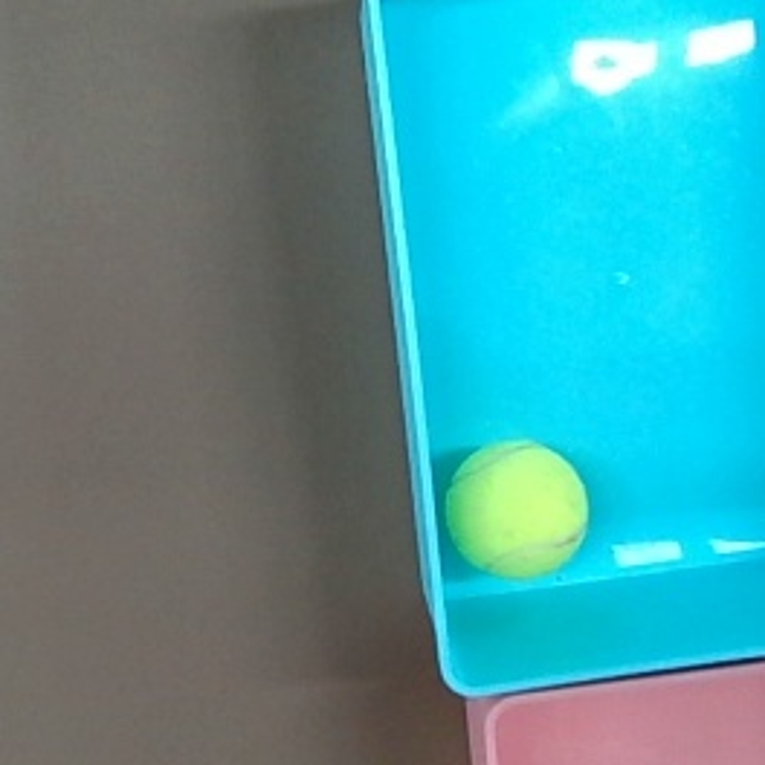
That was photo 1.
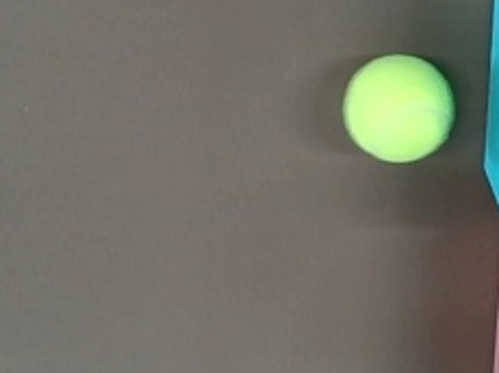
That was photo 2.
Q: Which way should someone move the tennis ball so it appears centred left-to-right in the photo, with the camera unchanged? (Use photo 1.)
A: Left.
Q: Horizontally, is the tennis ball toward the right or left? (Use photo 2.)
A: Right.
